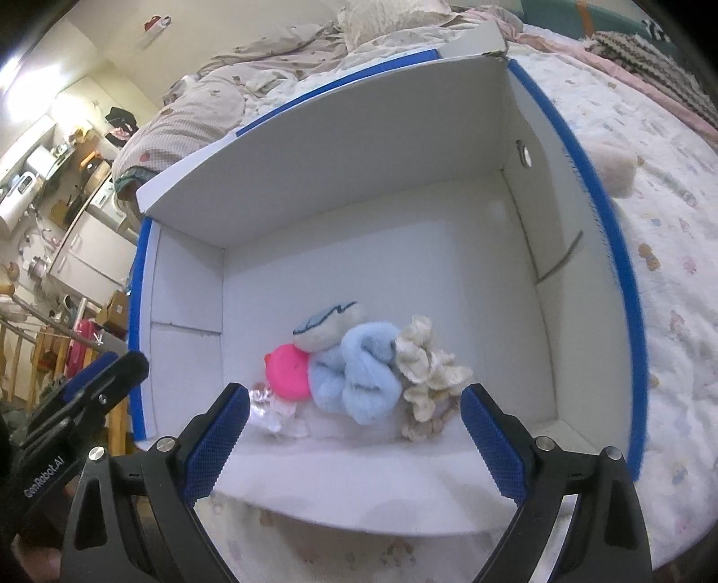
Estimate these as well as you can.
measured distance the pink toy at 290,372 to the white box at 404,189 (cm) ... 18.9
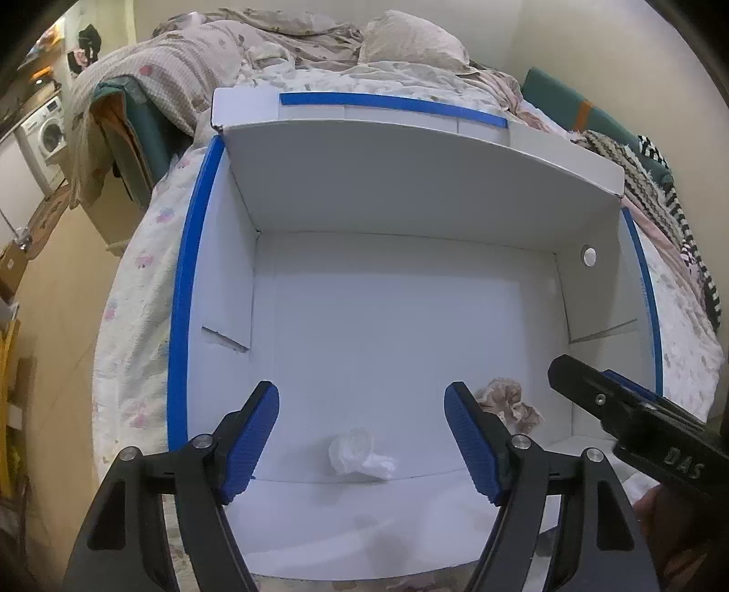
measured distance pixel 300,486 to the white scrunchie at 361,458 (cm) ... 5.3
